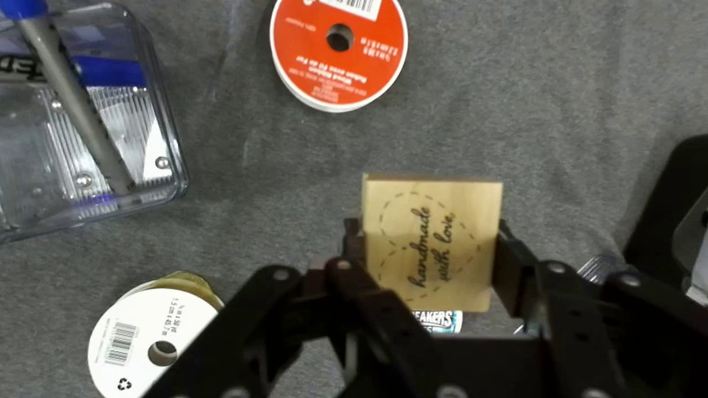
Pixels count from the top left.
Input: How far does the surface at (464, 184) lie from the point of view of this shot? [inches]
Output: 6.0 inches
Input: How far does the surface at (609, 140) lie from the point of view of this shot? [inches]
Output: 14.6 inches
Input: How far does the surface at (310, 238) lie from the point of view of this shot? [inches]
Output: 12.9 inches
